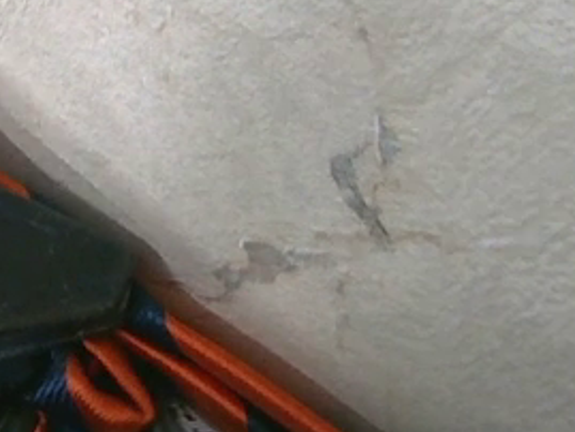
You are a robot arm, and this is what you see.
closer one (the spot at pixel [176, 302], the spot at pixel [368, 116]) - the spot at pixel [368, 116]
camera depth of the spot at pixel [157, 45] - 116 mm
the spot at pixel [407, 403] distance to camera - 128 mm
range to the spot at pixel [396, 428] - 131 mm
